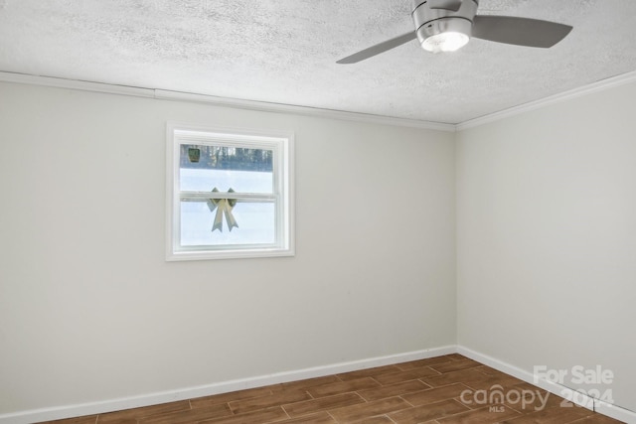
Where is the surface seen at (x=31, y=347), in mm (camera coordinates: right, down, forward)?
(-2006, 946, 2963)

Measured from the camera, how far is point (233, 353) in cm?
352

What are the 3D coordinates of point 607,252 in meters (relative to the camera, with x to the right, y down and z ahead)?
(2.11, 0.30, 3.08)

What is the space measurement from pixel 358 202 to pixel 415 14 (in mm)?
2463

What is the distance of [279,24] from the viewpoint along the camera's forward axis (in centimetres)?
216

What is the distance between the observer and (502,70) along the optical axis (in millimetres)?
2846

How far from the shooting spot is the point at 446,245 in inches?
176

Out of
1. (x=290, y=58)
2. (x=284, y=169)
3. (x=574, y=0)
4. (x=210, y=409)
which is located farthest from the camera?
(x=284, y=169)

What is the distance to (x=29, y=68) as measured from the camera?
9.19 ft

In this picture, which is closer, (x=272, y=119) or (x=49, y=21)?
(x=49, y=21)

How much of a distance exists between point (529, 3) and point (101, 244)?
309 centimetres

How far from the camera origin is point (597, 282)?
314 cm

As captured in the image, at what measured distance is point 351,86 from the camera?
126 inches

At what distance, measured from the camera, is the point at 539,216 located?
3.60 metres

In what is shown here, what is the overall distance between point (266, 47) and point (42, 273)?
2231 mm

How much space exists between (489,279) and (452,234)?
0.62 metres

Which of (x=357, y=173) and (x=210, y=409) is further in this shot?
(x=357, y=173)

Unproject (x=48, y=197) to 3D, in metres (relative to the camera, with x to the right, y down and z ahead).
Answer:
(-1.92, -0.11, 3.02)

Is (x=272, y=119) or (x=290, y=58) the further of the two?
(x=272, y=119)

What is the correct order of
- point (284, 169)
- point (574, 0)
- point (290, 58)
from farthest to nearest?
point (284, 169) → point (290, 58) → point (574, 0)

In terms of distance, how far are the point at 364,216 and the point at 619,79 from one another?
7.30 feet

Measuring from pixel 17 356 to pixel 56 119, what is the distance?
1.68m

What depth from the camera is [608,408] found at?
9.95 ft
